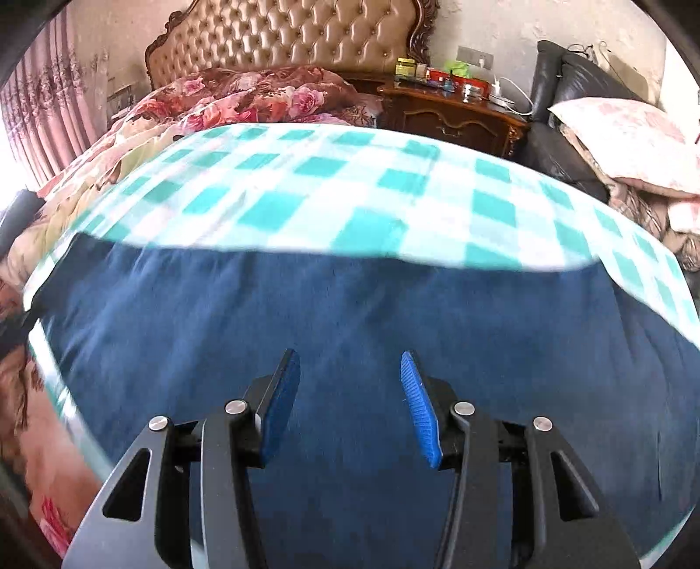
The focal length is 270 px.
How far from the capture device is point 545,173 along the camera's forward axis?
511 millimetres

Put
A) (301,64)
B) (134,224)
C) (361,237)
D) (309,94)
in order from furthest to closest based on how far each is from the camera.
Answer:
(301,64) > (309,94) > (134,224) > (361,237)

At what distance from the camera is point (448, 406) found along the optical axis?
0.236ft

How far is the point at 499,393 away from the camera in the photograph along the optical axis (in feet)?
0.446

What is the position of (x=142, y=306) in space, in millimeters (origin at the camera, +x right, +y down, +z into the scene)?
(-184, 14, 185)

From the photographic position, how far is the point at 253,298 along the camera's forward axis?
0.599 ft

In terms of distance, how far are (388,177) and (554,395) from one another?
0.281 m

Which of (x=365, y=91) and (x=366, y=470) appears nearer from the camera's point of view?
(x=366, y=470)

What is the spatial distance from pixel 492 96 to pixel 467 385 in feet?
3.865

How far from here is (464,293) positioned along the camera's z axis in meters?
0.178

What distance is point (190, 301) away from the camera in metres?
0.184

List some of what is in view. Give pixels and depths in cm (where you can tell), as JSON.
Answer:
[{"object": "tufted headboard", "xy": [285, 34]}, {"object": "black leather chair", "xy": [551, 148], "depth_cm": 52.8}, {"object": "checked cloth", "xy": [306, 174], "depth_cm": 31.4}, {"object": "pink pillow", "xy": [621, 127]}, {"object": "wooden nightstand", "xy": [450, 114], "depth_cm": 76.3}, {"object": "floral quilt", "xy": [245, 96], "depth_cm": 68.7}]

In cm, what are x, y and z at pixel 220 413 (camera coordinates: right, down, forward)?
(-3.9, 3.6, 6.7)

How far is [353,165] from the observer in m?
0.326

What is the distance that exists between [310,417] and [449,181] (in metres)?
0.300

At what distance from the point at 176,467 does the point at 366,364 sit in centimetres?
11.6

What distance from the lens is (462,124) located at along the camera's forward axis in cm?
77.5

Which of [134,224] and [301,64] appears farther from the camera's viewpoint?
[301,64]
